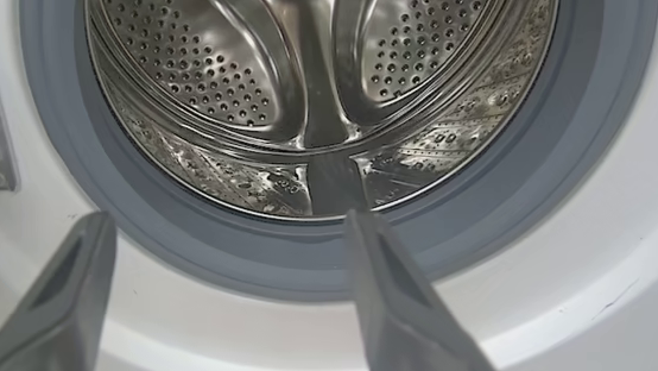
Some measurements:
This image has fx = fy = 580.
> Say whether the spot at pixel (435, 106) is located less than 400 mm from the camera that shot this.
No
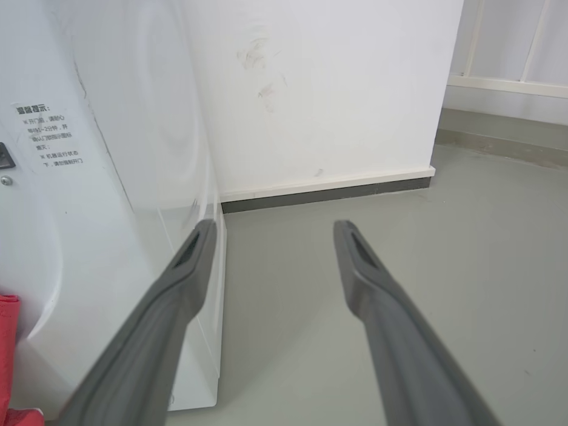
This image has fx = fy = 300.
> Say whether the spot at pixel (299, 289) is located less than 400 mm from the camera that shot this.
No
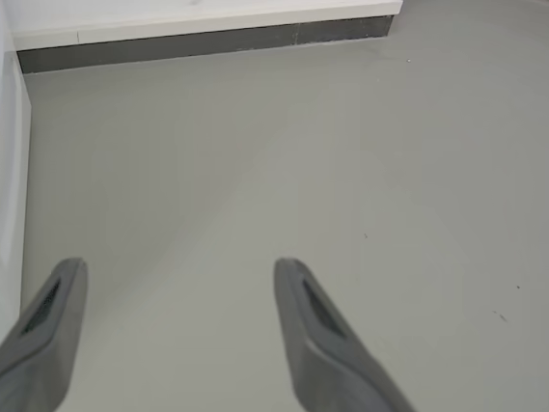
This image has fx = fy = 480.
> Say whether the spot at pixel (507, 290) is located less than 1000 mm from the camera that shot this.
Yes
